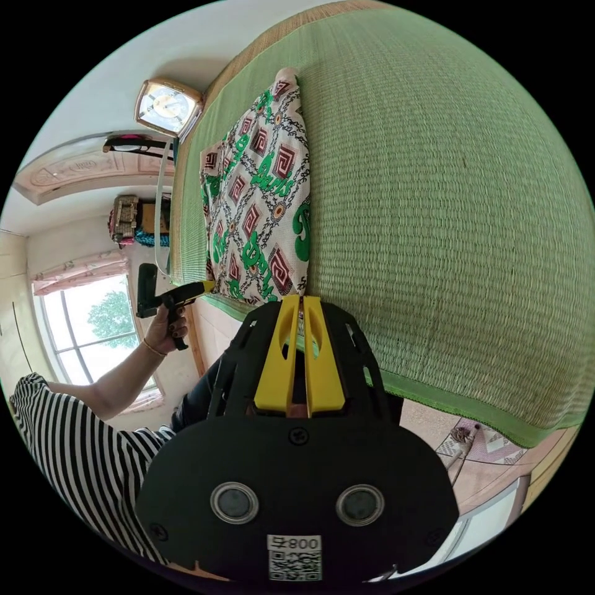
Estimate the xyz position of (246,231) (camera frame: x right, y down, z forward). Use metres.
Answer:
(-0.101, -0.132, 0.306)

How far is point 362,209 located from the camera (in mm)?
169

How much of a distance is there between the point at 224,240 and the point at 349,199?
293 millimetres

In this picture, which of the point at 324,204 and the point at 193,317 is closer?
the point at 324,204

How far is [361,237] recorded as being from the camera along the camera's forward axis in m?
0.176

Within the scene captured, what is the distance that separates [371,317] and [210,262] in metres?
0.426

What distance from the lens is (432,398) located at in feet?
0.468

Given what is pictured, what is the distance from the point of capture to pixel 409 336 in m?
0.160

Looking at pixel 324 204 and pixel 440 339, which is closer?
pixel 440 339

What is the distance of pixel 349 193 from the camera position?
0.573 feet

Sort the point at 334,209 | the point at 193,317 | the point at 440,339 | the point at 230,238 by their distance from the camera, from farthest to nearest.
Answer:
the point at 193,317 → the point at 230,238 → the point at 334,209 → the point at 440,339

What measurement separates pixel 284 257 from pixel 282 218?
0.060 metres

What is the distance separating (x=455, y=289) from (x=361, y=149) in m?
0.184

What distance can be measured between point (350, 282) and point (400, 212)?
9.4 cm

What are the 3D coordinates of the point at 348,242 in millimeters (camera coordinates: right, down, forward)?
(55, -67, 187)

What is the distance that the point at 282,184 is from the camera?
24.0 centimetres

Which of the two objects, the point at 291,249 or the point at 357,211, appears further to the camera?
the point at 291,249

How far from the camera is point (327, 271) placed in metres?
0.218

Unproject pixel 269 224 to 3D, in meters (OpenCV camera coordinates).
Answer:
(-0.047, -0.122, 0.260)

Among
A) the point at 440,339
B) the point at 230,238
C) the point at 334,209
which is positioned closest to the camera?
the point at 440,339

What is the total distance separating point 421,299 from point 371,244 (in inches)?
2.99

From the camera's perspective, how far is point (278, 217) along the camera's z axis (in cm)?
24.7

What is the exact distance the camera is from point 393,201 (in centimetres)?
14.7
